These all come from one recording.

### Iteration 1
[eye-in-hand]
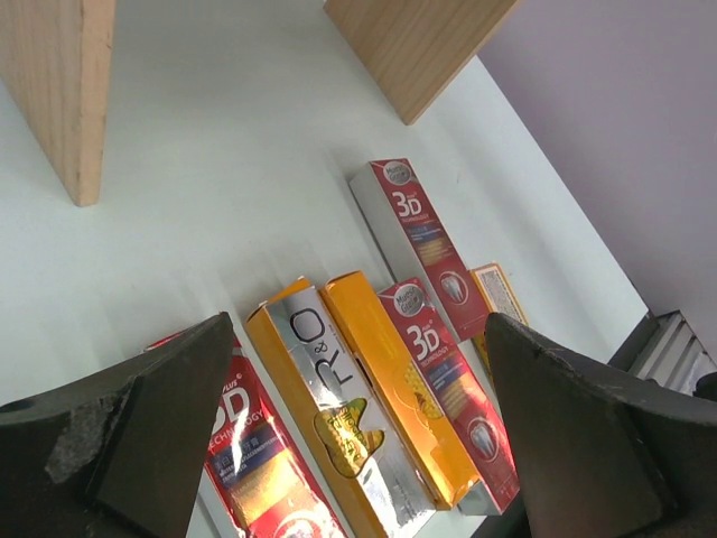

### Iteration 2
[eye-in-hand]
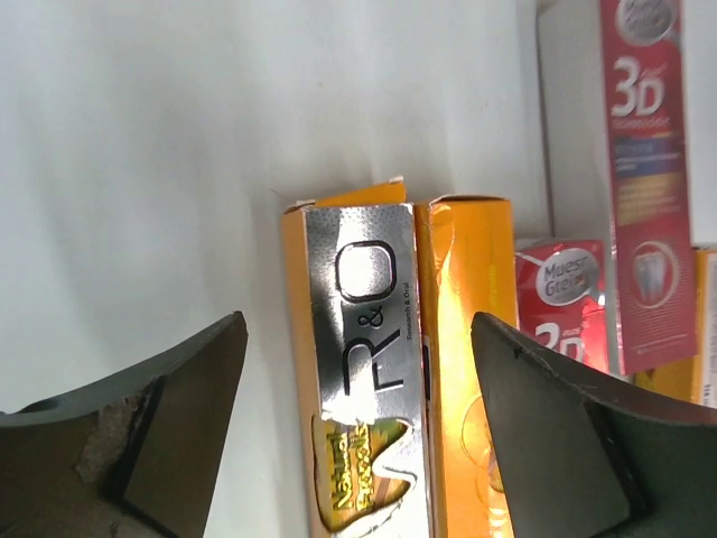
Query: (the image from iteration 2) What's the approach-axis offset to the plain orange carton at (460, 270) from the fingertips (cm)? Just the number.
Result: 3.5
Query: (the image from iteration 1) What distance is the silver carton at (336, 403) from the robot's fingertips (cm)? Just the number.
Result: 17.1
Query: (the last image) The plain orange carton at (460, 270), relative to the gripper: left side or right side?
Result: right
